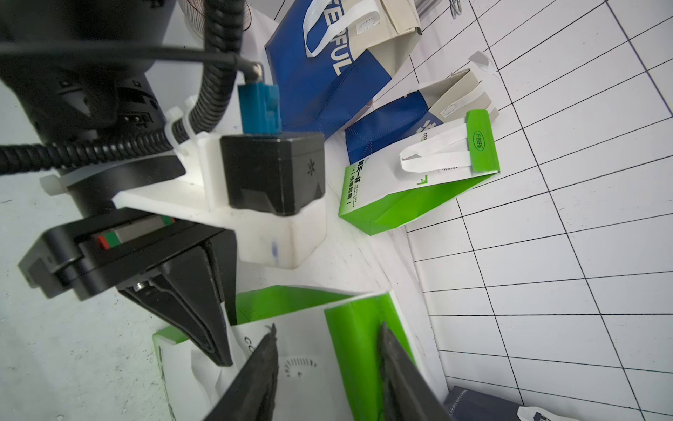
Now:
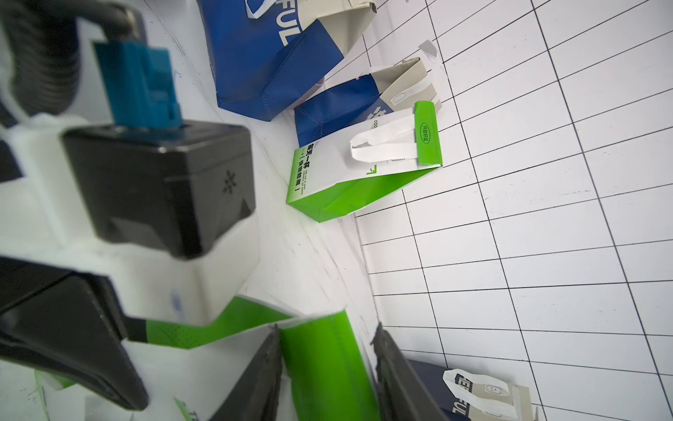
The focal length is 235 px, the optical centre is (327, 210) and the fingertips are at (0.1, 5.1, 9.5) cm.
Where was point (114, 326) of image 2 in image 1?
[217, 290]
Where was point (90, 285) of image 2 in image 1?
[207, 255]
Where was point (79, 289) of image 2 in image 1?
[201, 256]
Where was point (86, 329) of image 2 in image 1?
[203, 286]
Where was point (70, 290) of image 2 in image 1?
[197, 255]
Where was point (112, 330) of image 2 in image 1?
[216, 293]
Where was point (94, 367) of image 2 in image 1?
[204, 319]
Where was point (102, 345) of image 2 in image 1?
[210, 302]
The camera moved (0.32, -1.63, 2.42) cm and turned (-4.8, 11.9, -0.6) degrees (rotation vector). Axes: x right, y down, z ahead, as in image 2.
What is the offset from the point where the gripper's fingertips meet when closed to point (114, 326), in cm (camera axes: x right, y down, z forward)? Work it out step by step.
Match in image 1: (217, 290)
Lens distortion: small
With the camera's turn undone = (217, 290) rotated by (4.8, -11.9, 0.6) degrees = (153, 276)
Disparity in y = 276 - 326 = -50 px
Pixels from centre = 276 - 210 = 66 px
Depth = (focal length * move down - pixels from centre * move ahead) / disparity = (235 * (-1.63) - 66 * 2.42) / (-50) = (-383.05 - 159.72) / (-50) = -542.77 / (-50) = 10.9 cm
Right of the camera: about -9.9 cm
Down from the camera: about 5.0 cm
From the fingertips = (right, down, depth) - fingertips = (-9.9, 5.0, 10.9) - (0.1, 5.1, 9.5) = (-10.0, -0.1, 1.4) cm
Would the fingertips close on that exact spot? no
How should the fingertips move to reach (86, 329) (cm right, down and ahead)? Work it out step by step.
Match in image 1: (203, 286)
Lens distortion: small
With the camera's turn undone = (203, 286) rotated by (4.8, -11.9, 0.6) degrees = (135, 272)
Disparity in y = 272 - 329 = -57 px
Pixels from centre = 272 - 210 = 62 px
Depth = (focal length * move down - pixels from centre * move ahead) / disparity = (235 * (-1.63) - 62 * 2.42) / (-57) = (-383.05 - 150.04) / (-57) = -533.09 / (-57) = 9.4 cm
Right of the camera: about -9.7 cm
Down from the camera: about 4.4 cm
From the fingertips = (right, down, depth) - fingertips = (-9.7, 4.4, 9.4) - (0.1, 5.1, 9.5) = (-9.8, -0.7, -0.1) cm
Would the fingertips close on that exact spot? no
